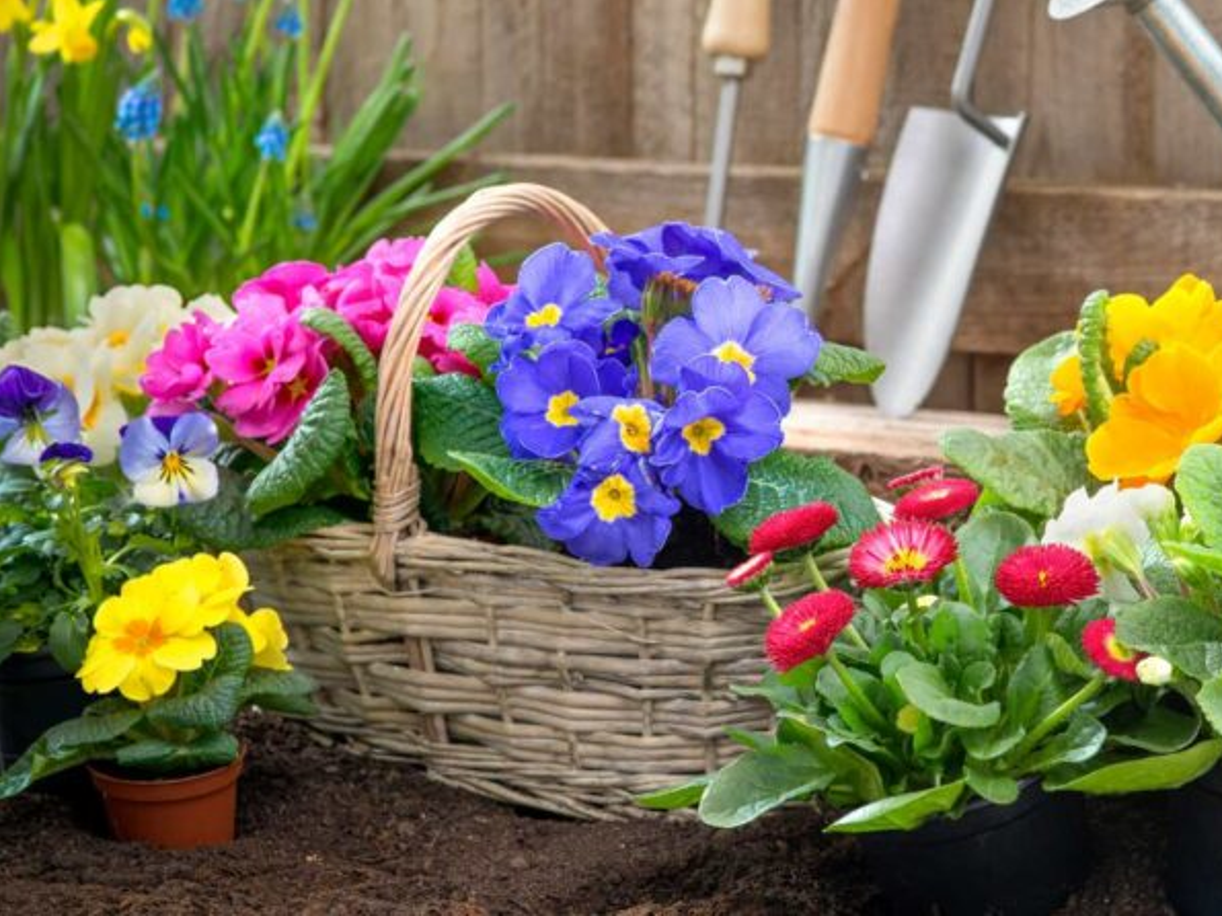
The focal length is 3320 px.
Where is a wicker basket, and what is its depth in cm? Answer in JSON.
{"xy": [512, 615], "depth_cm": 127.3}
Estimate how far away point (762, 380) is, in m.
1.251
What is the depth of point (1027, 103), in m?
1.915
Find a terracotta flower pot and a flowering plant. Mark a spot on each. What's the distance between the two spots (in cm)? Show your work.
Terracotta flower pot: at (171, 808), depth ≈ 125.5 cm
Flowering plant: at (923, 668), depth ≈ 112.1 cm
Offset in the image plane ≈ 29.3 cm
Depth offset = 125.5 - 112.1 = 13.4 cm
Total distance = √(offset in the image plane² + depth offset²) = √(29.3² + 13.4²) = 32.2 cm
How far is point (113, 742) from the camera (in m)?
1.260
